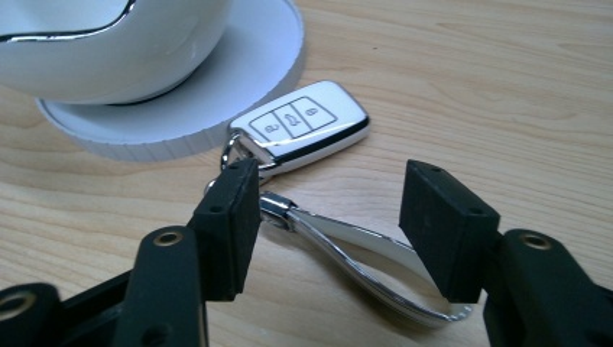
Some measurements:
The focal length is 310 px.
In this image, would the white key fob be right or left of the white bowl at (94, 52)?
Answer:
right
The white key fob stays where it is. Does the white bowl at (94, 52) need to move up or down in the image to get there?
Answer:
down
